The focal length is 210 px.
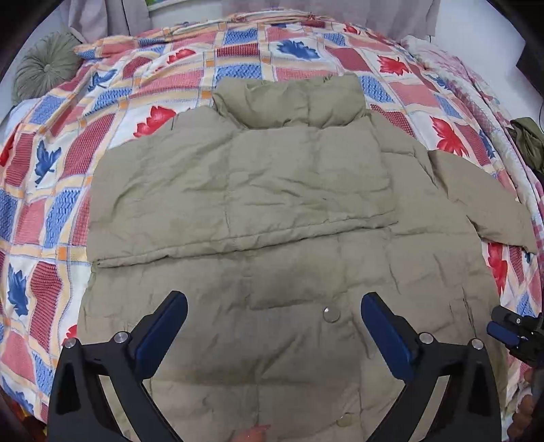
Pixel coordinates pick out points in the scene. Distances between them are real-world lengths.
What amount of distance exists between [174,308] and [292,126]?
0.256 m

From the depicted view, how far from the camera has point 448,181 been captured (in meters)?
0.236

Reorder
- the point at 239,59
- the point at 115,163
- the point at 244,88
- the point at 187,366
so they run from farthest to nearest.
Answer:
the point at 239,59 > the point at 244,88 > the point at 115,163 > the point at 187,366

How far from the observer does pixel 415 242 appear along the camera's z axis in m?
0.205

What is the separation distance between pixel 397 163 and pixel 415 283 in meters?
0.167

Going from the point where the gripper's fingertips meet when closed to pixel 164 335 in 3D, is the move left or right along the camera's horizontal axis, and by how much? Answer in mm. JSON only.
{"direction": "left", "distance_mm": 48}

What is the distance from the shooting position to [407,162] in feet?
0.824

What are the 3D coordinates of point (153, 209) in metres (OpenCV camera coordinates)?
(-0.124, -0.023, 0.189)

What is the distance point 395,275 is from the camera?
7.43 inches

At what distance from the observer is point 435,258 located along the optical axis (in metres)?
0.195

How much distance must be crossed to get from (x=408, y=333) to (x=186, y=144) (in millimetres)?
266

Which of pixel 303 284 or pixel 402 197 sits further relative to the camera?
pixel 402 197

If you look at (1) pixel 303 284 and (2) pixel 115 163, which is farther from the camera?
(2) pixel 115 163

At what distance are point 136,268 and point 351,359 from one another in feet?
0.711

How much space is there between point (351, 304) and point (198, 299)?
0.136 meters

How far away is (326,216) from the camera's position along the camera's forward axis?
0.212 m

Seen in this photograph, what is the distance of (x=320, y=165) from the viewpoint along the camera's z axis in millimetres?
228

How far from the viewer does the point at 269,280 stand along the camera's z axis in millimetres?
182

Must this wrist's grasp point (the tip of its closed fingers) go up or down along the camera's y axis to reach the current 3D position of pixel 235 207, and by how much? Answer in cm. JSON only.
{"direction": "up", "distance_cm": 6.0}

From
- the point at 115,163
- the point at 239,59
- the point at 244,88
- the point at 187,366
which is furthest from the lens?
the point at 239,59

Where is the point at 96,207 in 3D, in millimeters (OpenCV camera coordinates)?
(-215, -30, 186)

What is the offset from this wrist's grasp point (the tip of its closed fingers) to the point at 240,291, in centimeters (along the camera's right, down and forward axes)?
(-2.9, 1.6, 4.5)

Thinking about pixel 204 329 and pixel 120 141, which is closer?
pixel 204 329

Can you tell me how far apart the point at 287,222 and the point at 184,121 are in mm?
208

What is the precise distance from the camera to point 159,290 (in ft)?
0.548

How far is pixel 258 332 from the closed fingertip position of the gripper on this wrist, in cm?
5.3

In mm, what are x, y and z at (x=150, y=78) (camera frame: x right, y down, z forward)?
(-271, -338, 307)
